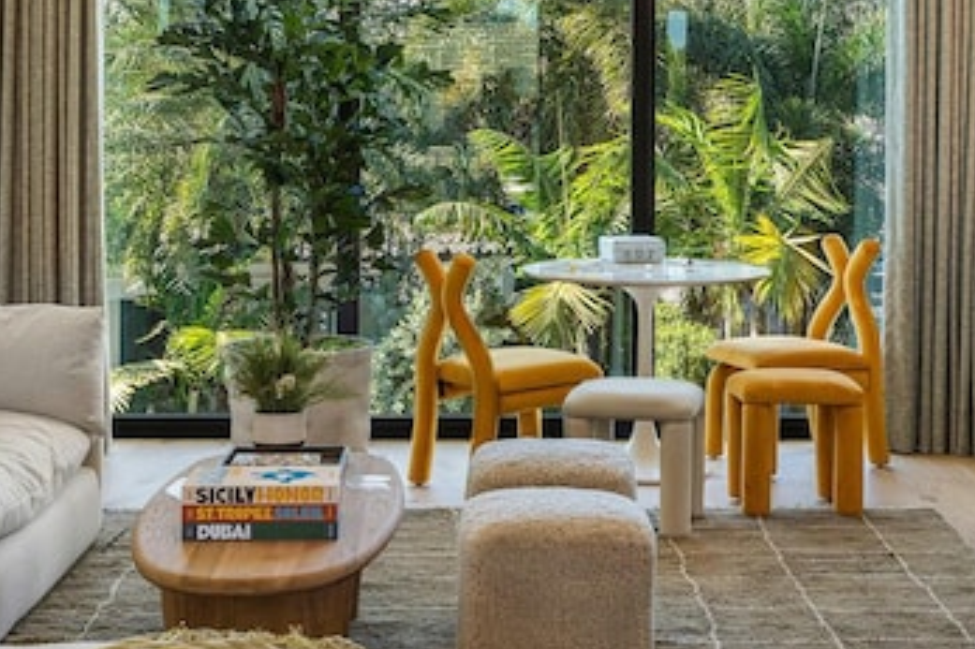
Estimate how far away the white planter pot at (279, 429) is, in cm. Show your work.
Edge pixels: (251, 429), (307, 429)
Actual size ~ 13.4 cm
Apparent size = 307 - 251 = 56 px
Focal length ~ 1620 px
Depth = focal length * actual size / apparent size = 1620 * 13.4 / 56 = 387.6 cm
